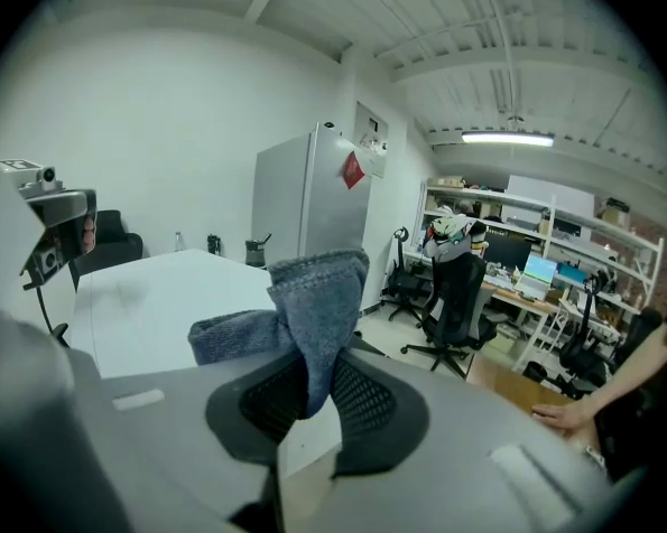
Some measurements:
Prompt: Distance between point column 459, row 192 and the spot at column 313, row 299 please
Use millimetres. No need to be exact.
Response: 3081

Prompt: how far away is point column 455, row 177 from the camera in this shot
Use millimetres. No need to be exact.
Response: 2106

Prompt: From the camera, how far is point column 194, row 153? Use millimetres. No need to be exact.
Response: 722

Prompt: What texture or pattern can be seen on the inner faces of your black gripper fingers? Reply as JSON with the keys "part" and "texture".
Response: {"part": "black gripper fingers", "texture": "grid of small raised or recessed dots"}

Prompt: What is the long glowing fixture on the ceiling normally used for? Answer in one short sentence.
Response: It is used to light up the room.

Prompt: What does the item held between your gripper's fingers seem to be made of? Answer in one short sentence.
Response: It seems to be made of soft fabric.

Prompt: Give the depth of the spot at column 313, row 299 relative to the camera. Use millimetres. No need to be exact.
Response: 81

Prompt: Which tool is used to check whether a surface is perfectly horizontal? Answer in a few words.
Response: A spirit level

